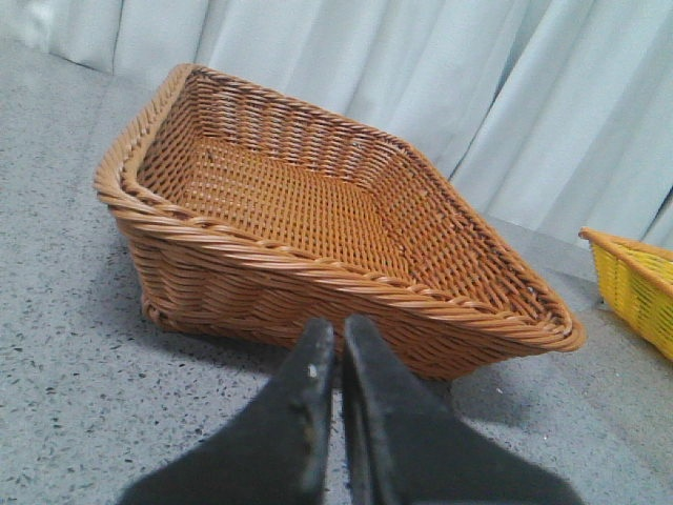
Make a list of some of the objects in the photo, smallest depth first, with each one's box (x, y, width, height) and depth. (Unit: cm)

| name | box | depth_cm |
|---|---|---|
| brown wicker basket | [95, 64, 490, 314] | 36.5 |
| yellow plastic basket | [579, 228, 94, 132] | 48.3 |
| white curtain | [0, 0, 673, 248] | 69.4 |

